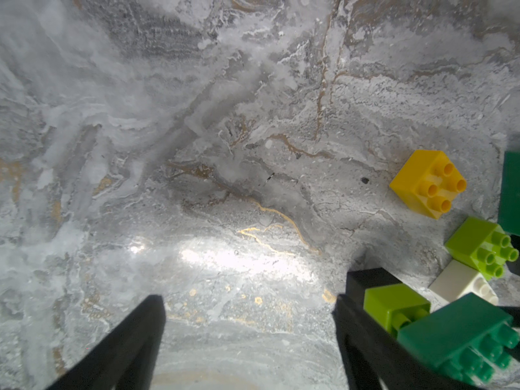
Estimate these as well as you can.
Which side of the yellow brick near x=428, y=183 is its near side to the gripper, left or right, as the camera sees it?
left

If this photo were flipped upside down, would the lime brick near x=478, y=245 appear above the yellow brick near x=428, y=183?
yes

